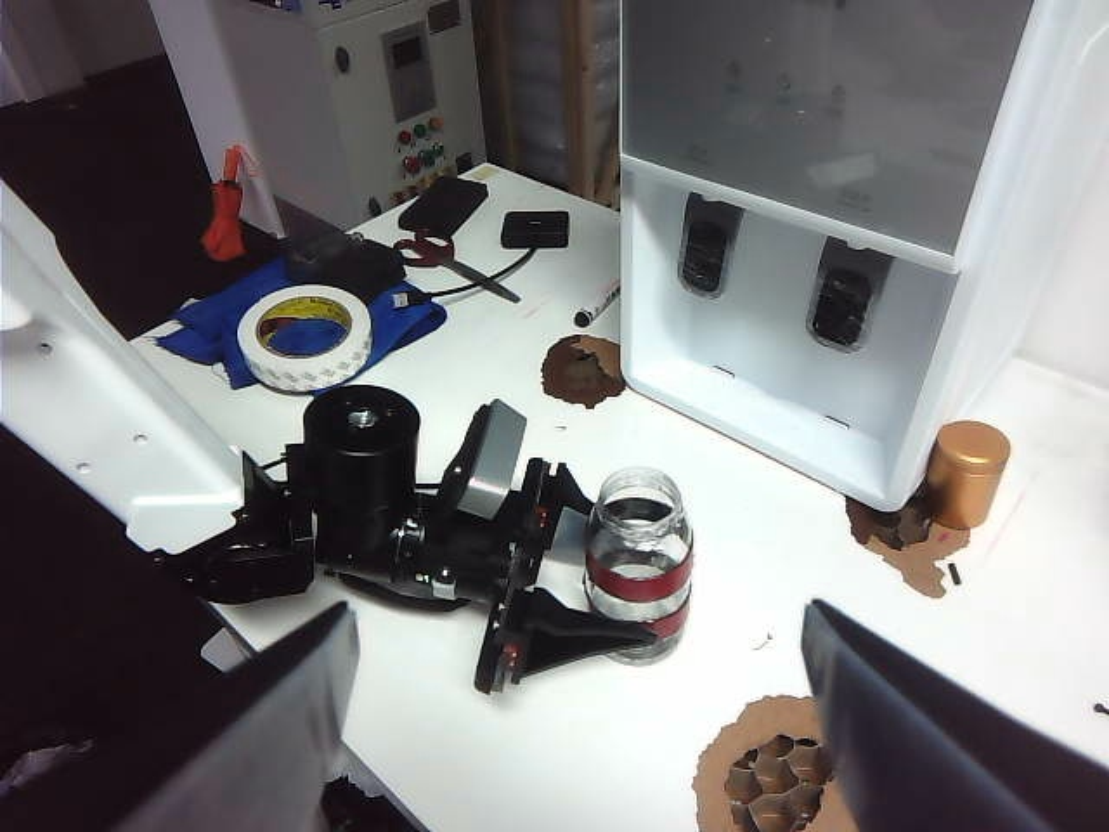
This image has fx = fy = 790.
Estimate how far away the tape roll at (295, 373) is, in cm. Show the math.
True size ≈ 11.2 cm
Edges: (238, 338), (369, 338)
Size in pixels = 369 - 238 = 131 px
Distance = focal length · true size / size in pixels = 790 · 11.2 / 131 = 67.5 cm
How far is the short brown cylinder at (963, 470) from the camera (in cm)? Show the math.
True size ≈ 7.8 cm
Edges: (944, 526), (981, 423)
Size in pixels = √((981 - 944)² + (526 - 423)²) = 109 px
Distance = focal length · true size / size in pixels = 790 · 7.8 / 109 = 56.5 cm
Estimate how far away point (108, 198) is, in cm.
270.4
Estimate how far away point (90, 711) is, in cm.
133.3
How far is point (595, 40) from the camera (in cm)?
213.9
